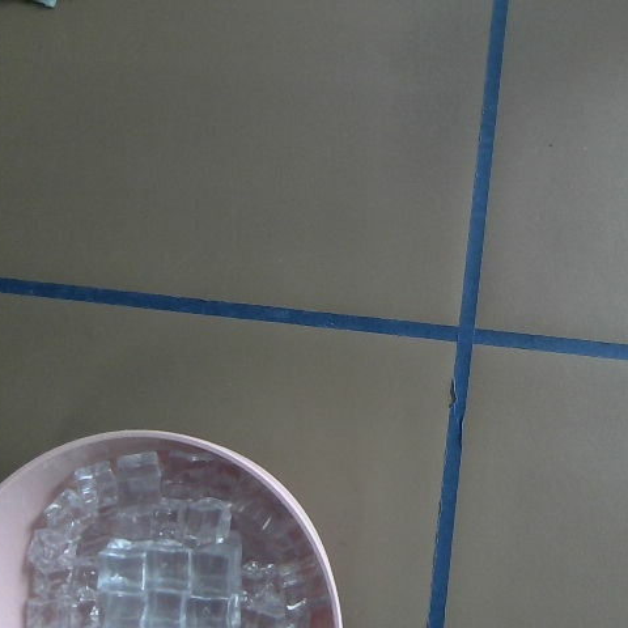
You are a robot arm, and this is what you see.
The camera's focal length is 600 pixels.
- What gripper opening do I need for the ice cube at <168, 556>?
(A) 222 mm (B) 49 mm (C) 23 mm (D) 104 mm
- (C)
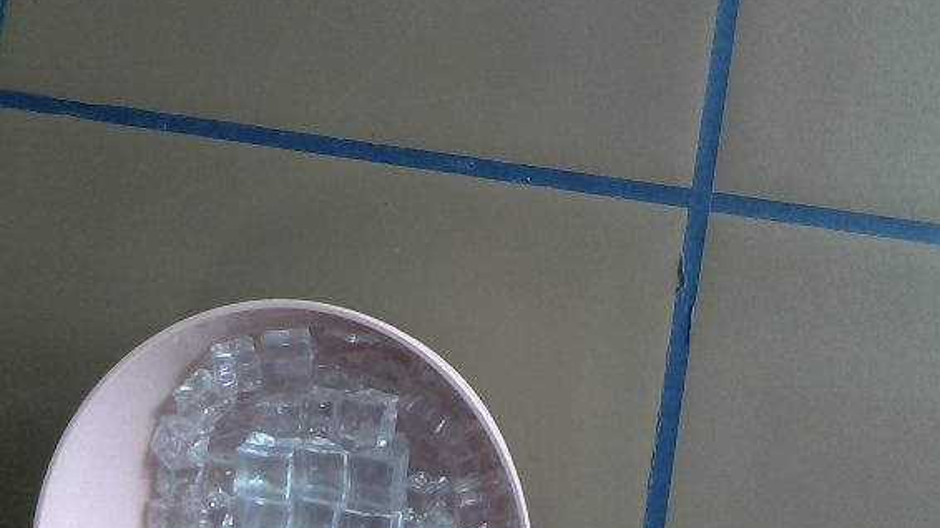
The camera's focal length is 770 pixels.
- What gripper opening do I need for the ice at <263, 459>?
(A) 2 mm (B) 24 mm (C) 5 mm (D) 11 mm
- (B)
